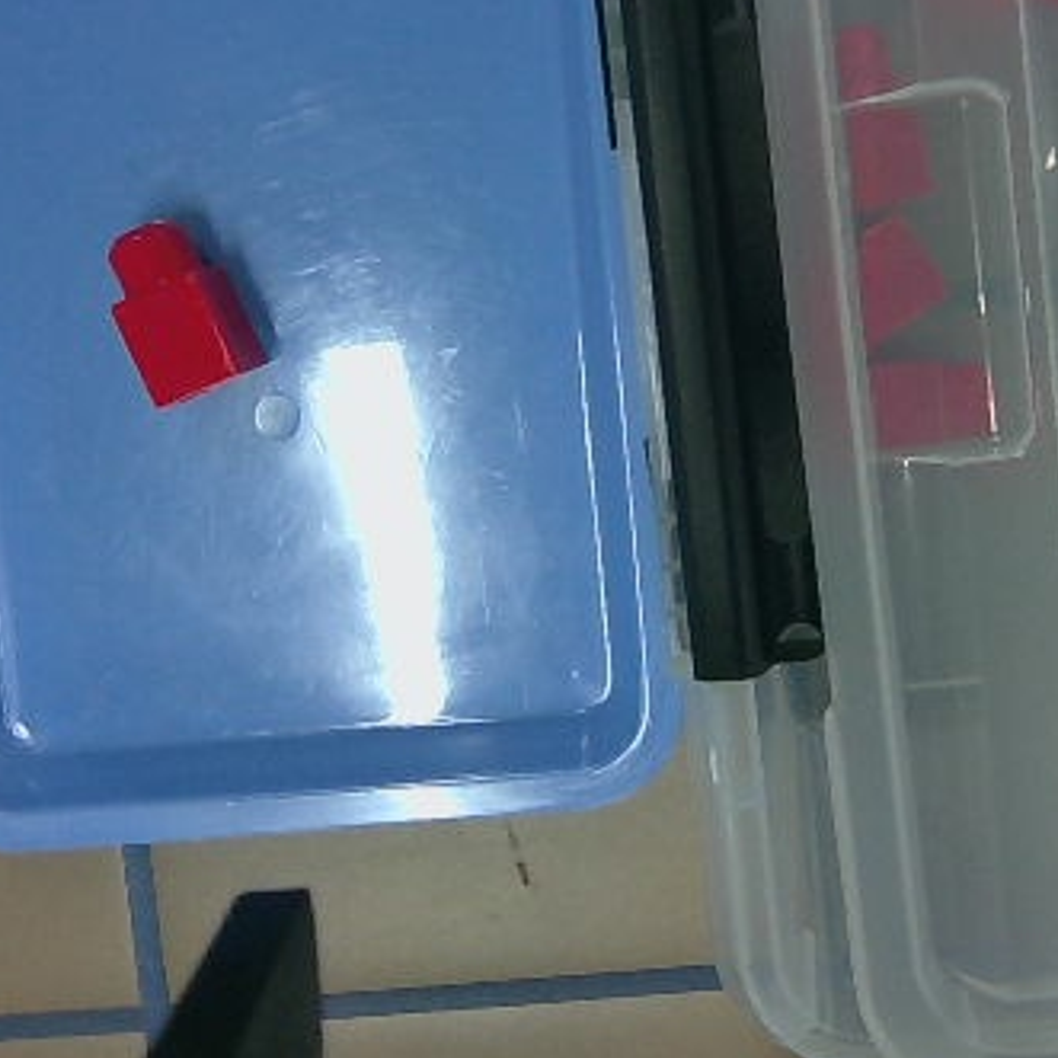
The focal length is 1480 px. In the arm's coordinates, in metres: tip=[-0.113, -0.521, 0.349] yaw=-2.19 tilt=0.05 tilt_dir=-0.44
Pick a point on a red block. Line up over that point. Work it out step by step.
Red block: at (183, 327)
Going straight down, the gripper lands at: (712, 585)
Gap right in the image ≈ -0.166 m
Gap up in the image ≈ 0.057 m
Image right, in the arm's axes = (cos(yaw), sin(yaw)) = (cos(-2.19), sin(-2.19)) = (-0.580, -0.814)
Image up, in the arm's axes = (-sin(yaw), cos(yaw)) = (0.814, -0.580)
Move = gap right · image right + gap up · image up = -0.166 · (-0.580, -0.814) + 0.057 · (0.814, -0.580) = (0.143, 0.102) m
Goal = tip + move = (-0.113, -0.521) + (0.143, 0.102) = (0.030, -0.419) m
Length of the move = √(0.143² + 0.102²) = 0.176 m
Already lined up (within 0.02 m)? 0.176 ≥ 0.02, so no
